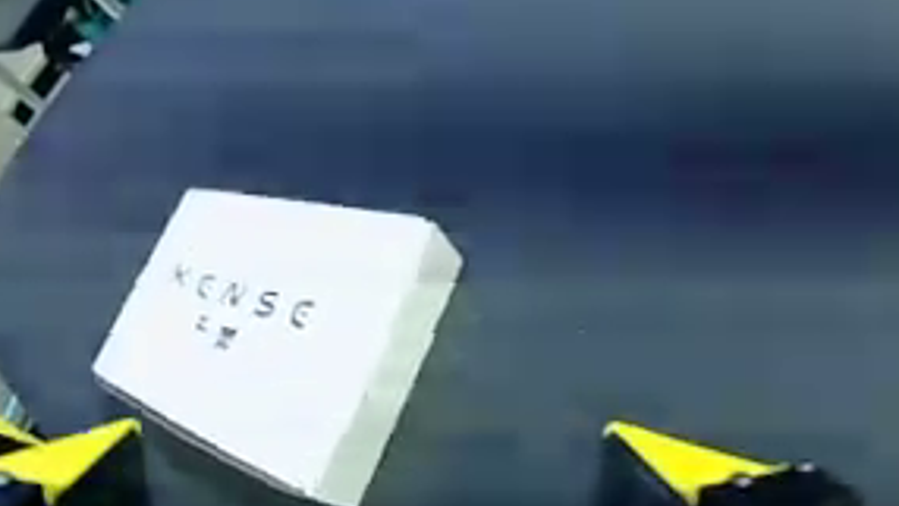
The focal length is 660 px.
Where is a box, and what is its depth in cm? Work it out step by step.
Position in the image: (278, 337)
Endpoints: (217, 455), (330, 206)
Size in pixels = sqrt((330 - 217)^2 + (455 - 206)^2) = 273 px
True size ≈ 14.9 cm
Depth = focal length * true size / size in pixels = 660 * 14.9 / 273 = 36.0 cm
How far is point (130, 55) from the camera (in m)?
0.772
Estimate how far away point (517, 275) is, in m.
0.326
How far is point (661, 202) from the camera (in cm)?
30.3
